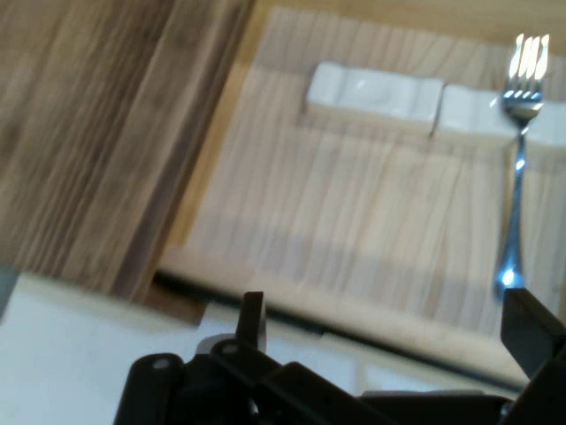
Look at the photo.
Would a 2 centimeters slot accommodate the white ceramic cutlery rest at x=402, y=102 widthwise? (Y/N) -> N.
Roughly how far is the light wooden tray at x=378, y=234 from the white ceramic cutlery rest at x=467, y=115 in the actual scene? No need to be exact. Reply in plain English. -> It's about 11 centimeters.
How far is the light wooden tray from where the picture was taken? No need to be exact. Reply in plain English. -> I'd estimate 42 centimeters.
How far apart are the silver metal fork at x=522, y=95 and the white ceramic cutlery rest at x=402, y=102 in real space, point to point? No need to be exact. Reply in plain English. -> About 9 centimeters apart.
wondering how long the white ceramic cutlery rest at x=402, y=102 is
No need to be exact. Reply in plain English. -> I make the white ceramic cutlery rest at x=402, y=102 about 10 centimeters.
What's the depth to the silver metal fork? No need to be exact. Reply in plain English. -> It's 41 centimeters away.
